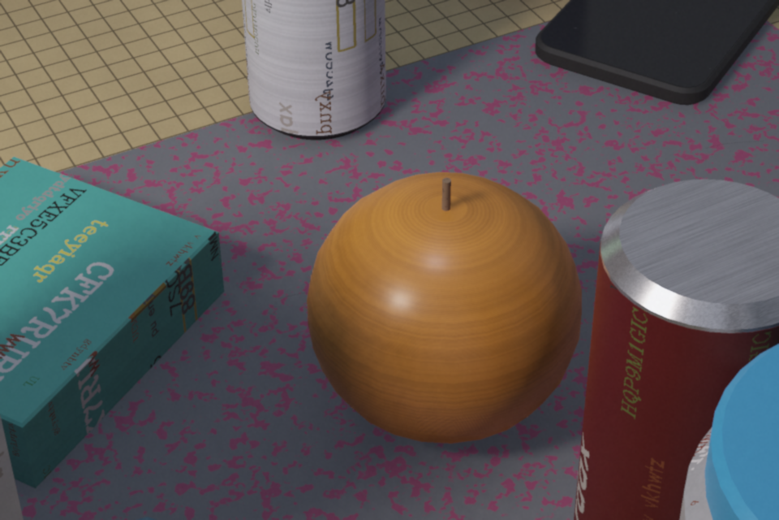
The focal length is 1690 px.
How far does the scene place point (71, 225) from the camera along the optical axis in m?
0.56

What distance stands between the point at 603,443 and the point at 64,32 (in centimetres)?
37.2

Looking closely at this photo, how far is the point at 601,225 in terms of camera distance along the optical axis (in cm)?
60.4

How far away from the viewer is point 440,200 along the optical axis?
19.37 inches

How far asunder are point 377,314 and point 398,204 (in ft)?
0.12

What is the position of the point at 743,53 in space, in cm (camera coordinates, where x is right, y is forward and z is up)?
(14.4, 68.8, 8.4)

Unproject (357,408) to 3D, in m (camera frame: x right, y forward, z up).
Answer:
(-0.009, 0.501, -0.044)

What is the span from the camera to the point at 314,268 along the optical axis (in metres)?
0.51

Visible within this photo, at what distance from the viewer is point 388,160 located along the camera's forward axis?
0.63m

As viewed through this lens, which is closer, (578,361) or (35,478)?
(35,478)

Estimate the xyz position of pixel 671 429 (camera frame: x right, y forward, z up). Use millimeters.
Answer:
(66, 395, -40)

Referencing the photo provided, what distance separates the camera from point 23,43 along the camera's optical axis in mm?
699

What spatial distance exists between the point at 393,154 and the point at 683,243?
0.850ft

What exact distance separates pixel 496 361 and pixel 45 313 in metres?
0.15

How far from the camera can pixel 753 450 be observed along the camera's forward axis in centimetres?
33.9

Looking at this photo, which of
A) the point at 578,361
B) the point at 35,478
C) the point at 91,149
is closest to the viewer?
the point at 35,478

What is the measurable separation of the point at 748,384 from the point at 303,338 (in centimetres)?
23.1

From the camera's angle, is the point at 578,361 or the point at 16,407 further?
the point at 578,361

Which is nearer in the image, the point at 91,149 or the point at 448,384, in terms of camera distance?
the point at 448,384

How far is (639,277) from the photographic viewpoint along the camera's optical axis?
1.249 feet

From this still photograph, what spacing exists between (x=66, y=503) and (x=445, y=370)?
0.405ft

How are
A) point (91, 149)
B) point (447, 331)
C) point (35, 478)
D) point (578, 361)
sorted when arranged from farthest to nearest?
point (91, 149), point (578, 361), point (35, 478), point (447, 331)

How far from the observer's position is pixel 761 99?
0.66 m
